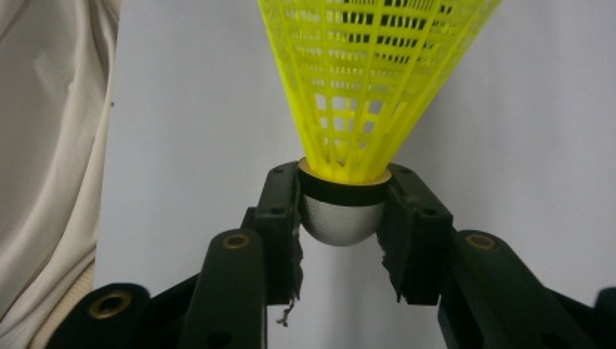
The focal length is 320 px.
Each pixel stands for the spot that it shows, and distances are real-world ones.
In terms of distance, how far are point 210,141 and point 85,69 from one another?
12.4 centimetres

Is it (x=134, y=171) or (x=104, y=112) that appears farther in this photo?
(x=104, y=112)

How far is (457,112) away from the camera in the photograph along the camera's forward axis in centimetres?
21.3

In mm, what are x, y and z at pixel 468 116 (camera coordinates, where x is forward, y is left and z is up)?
(213, -106, 38)

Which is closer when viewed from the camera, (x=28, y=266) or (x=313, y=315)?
(x=313, y=315)

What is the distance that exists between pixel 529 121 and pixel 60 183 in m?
0.323

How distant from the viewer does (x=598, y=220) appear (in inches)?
8.19

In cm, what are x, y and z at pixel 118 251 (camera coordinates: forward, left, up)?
(19.2, 11.4, -4.6)

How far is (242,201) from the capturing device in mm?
199

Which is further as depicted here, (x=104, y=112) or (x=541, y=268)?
(x=104, y=112)

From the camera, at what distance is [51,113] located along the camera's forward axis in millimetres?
229

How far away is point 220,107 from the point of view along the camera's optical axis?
20.6cm

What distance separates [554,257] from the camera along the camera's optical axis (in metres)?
0.204

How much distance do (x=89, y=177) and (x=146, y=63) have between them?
9.1 centimetres

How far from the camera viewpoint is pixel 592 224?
0.207 meters

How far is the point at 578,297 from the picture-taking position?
0.661 ft

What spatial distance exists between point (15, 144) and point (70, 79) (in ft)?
0.192
